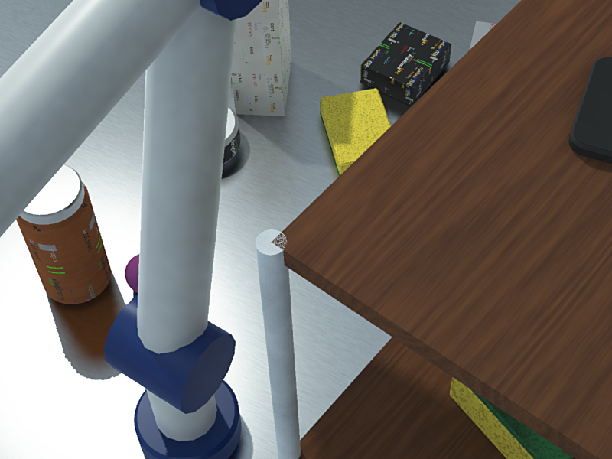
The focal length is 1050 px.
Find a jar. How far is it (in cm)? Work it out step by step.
Position in the image: (66, 239)
Opposite edges: (29, 251), (97, 224)
Apparent size = √((97 − 29)² + (251 − 224)²) = 73 px
Actual size ≈ 7.0 cm
Depth = focal length × actual size ÷ apparent size = 1050 × 7.0 ÷ 73 = 100.7 cm
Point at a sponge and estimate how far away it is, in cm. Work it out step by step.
Position in the image: (353, 124)
Opposite edges: (328, 137), (388, 119)
Apparent size = √((388 − 328)² + (137 − 119)²) = 63 px
Actual size ≈ 7.3 cm
Depth = focal length × actual size ÷ apparent size = 1050 × 7.3 ÷ 63 = 121.7 cm
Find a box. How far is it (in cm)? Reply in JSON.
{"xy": [405, 63], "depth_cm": 123.8}
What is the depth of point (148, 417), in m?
0.961
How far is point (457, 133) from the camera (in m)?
0.556
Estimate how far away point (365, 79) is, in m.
1.255
